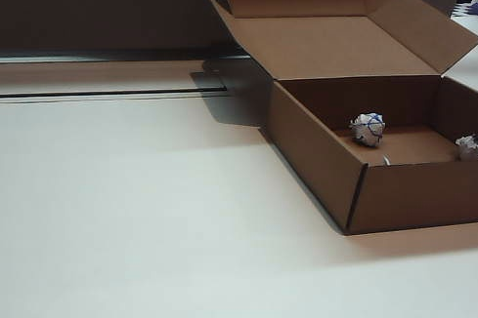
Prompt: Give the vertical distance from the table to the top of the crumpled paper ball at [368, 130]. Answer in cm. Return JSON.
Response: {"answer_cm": 2.8}

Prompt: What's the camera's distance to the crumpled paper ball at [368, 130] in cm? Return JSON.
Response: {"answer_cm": 47.1}

